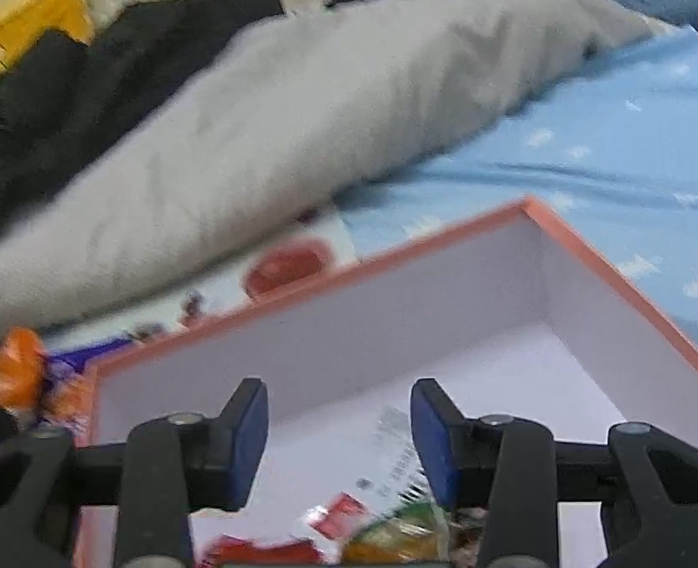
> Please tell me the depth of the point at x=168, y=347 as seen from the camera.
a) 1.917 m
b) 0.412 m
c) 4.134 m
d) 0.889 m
b
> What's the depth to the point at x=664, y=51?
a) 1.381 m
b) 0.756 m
b
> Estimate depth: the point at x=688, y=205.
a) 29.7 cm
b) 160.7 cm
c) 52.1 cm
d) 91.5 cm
c
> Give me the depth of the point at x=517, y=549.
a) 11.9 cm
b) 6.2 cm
b
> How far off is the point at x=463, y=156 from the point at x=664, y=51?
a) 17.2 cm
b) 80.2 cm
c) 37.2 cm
c
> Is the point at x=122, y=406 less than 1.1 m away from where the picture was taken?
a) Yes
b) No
a
